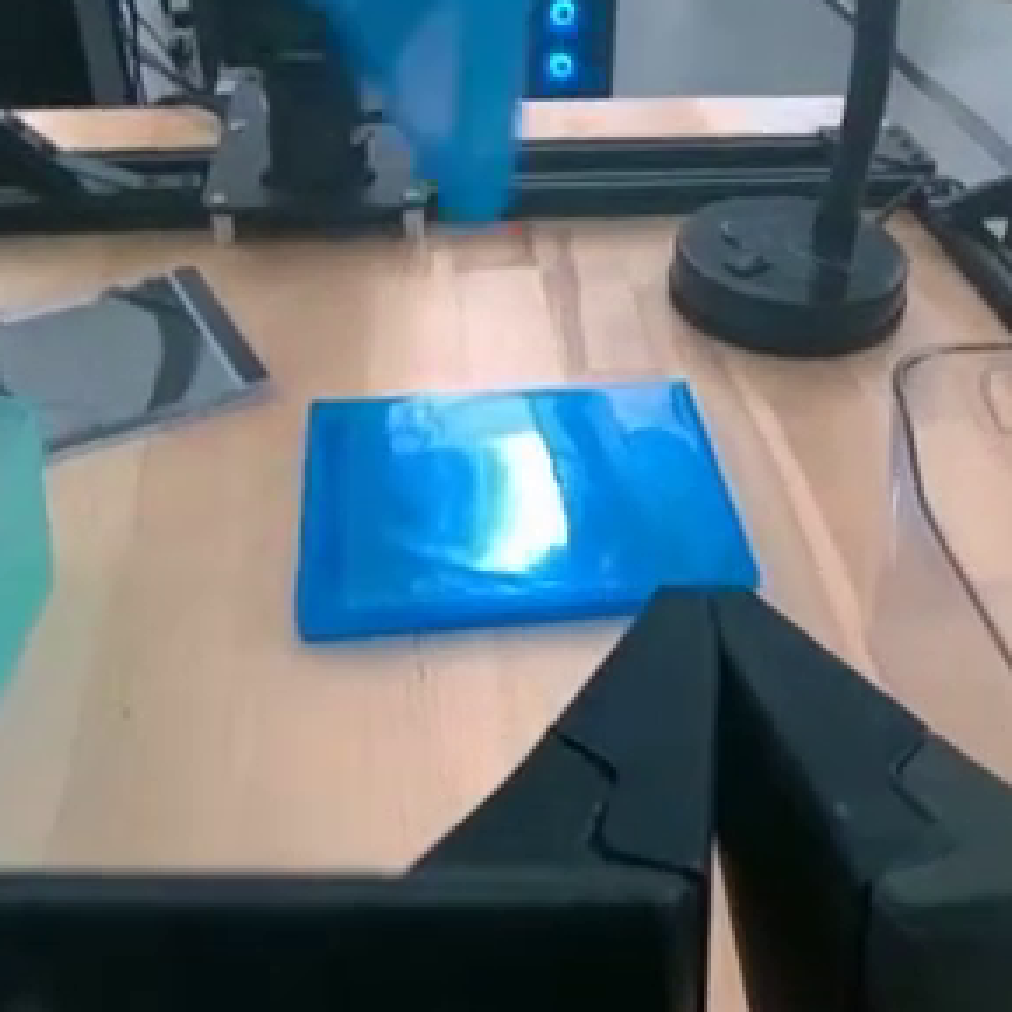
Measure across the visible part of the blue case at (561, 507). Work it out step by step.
Actual span ≈ 17.3 cm
Endpoints: (301, 521), (731, 498)
Span in pixels = √((731 − 301)² + (521 − 498)²) = 431 px
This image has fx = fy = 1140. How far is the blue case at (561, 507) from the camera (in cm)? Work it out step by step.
Depth = focal length × actual span / span in pixels = 1140 × 17.3 / 431 = 45.8 cm
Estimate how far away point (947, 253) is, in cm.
66.4
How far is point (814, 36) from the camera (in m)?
3.389
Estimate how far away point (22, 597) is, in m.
0.396
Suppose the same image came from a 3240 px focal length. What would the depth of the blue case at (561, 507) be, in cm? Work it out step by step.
Depth = focal length × actual span / span in pixels = 3240 × 17.3 / 431 = 130.1 cm
